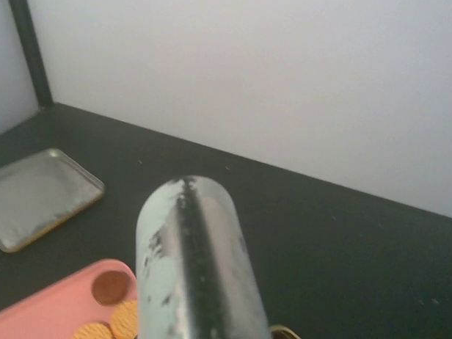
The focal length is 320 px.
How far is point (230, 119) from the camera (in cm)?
63.6
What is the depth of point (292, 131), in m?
0.589
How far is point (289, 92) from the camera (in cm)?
55.1
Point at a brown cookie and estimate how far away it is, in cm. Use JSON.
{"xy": [111, 284], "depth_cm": 40.0}
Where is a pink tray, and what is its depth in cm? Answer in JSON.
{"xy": [48, 315], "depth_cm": 38.2}
